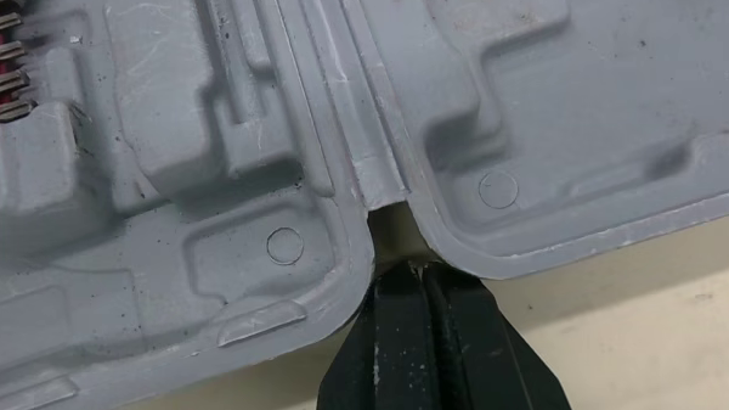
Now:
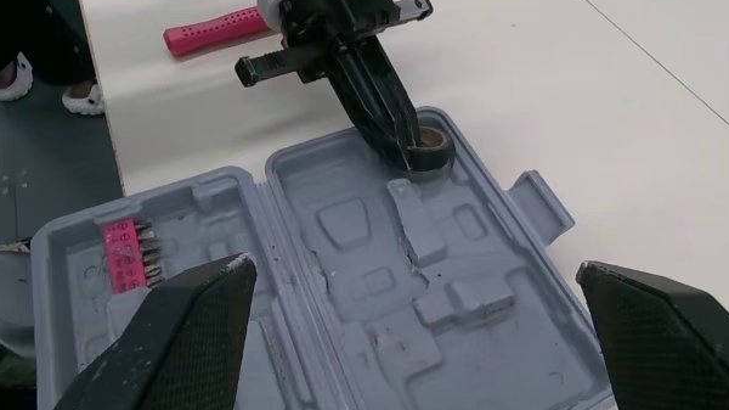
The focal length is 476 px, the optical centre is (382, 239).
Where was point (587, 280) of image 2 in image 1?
on the gripper
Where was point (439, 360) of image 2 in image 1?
[560, 18]
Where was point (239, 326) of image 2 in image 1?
on the gripper
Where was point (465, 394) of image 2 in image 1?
[612, 92]
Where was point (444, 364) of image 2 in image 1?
[570, 27]
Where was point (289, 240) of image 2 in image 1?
out of view
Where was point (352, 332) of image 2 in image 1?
out of view
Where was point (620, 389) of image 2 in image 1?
on the gripper
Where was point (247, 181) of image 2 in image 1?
out of view
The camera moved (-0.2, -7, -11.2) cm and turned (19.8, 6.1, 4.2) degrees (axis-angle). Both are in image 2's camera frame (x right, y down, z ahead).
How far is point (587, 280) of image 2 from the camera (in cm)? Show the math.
Same point in image 1: it moves with the camera, so can't triangulate
Estimated depth ≈ 9.8 cm
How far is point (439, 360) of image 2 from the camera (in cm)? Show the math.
Same point in image 1: (560, 18)
Lens distortion: small
With the camera's turn undone = (560, 18) rotated by (-19.8, -6.1, -4.2) degrees = (482, 191)
Disparity in y = 191 - 360 = -169 px
Pixels from centre = 191 - 239 = -48 px
Depth = (focal length × move down - pixels from centre × move ahead) / disparity = (476 × (-7) - (-48) × (-11.2)) / (-169) = (-3332 - 537.6) / (-169) = -3869.6 / (-169) = 22.9 cm
